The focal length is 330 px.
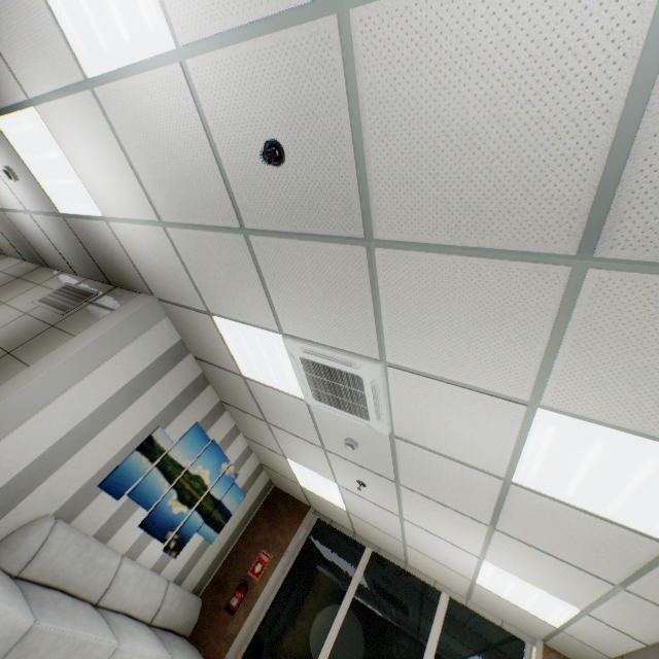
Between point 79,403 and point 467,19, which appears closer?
point 467,19

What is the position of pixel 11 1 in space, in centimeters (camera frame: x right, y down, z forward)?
(-206, -213, 214)

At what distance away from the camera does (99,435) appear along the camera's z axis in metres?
3.79

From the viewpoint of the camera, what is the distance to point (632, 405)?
169 cm

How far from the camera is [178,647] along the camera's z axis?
469cm

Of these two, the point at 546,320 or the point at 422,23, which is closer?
the point at 422,23

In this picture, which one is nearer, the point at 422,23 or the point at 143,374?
the point at 422,23

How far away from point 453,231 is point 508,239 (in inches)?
9.6

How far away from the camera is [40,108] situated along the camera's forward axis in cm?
273

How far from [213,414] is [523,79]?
5281 mm

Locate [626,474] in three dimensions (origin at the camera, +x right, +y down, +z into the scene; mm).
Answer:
(1800, 876, 1996)

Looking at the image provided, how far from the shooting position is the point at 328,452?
4.28 m

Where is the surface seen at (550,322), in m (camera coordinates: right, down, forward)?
(1.10, -0.03, 1.64)

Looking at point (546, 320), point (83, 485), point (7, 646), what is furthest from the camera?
point (83, 485)

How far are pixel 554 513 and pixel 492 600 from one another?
3.16 metres

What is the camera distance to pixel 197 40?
1.66 metres

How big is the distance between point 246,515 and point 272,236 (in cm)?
621

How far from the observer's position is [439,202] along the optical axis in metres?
1.55

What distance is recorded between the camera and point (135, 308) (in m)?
3.85

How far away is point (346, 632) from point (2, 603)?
4.72 metres

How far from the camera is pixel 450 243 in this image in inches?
64.8

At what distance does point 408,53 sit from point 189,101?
1.32 meters

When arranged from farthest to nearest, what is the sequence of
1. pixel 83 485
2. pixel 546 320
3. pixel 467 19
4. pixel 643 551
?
pixel 83 485, pixel 643 551, pixel 546 320, pixel 467 19
